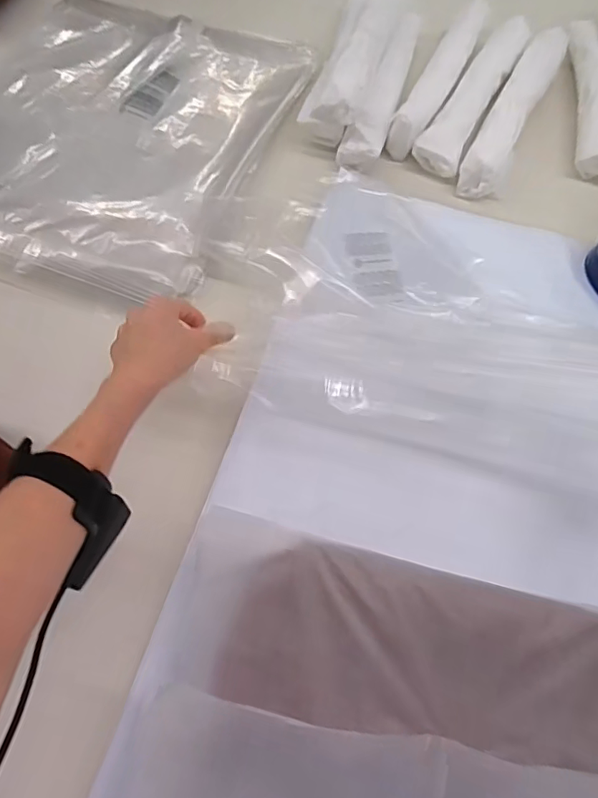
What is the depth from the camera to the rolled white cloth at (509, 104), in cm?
67.8
